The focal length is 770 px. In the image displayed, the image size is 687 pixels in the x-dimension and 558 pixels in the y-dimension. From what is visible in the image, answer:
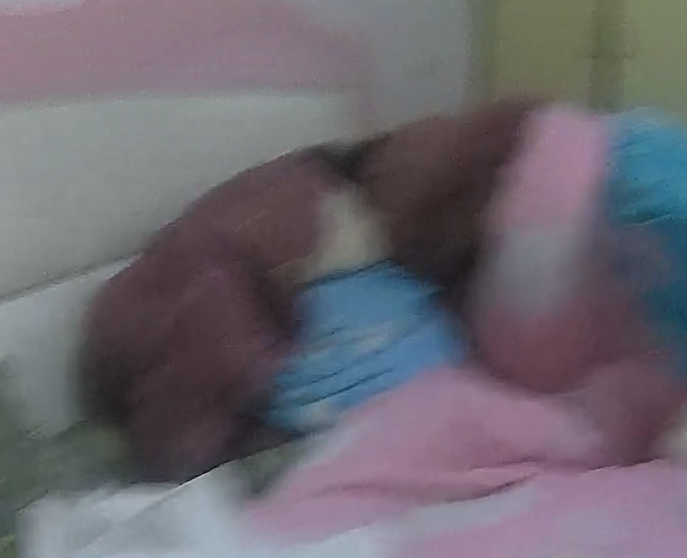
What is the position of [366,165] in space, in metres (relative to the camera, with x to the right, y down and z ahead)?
(0.028, -0.152, 1.010)

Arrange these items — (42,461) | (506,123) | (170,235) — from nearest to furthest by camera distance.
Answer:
(42,461) < (170,235) < (506,123)

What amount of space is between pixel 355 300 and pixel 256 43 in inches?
19.47

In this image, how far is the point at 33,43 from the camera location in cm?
81.3

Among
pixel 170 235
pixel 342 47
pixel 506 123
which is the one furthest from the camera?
pixel 342 47

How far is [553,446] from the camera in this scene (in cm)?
71.8

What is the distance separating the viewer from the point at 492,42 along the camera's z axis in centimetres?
199.7

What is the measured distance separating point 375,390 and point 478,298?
0.574 ft

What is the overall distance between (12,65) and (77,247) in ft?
0.755

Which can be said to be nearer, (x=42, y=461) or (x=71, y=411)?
(x=42, y=461)

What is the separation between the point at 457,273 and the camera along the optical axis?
937mm

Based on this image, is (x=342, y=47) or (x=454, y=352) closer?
(x=454, y=352)

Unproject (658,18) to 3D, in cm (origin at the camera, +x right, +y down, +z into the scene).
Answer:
(78.6, -72.4, 181.4)

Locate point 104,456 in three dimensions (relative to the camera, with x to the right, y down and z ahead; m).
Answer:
(-0.257, 0.177, 0.769)

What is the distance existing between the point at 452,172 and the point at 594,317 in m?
0.272

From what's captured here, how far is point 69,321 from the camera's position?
0.832m

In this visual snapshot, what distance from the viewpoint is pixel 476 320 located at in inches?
35.52

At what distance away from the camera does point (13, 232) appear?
778mm

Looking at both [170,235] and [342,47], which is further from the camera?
[342,47]

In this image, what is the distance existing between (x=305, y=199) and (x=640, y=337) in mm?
412

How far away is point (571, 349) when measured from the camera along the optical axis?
0.808m

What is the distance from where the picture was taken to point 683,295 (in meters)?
0.647

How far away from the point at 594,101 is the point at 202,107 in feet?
4.037
